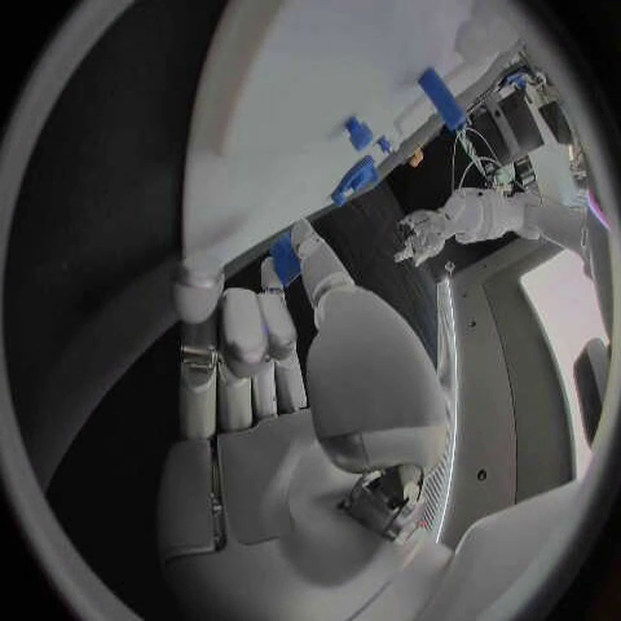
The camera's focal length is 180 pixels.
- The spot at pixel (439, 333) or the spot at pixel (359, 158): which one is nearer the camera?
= spot at pixel (359, 158)
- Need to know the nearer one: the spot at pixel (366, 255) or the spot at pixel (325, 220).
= spot at pixel (325, 220)
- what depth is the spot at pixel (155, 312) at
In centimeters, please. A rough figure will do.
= 12
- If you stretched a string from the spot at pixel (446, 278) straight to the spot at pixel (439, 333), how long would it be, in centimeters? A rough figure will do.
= 90
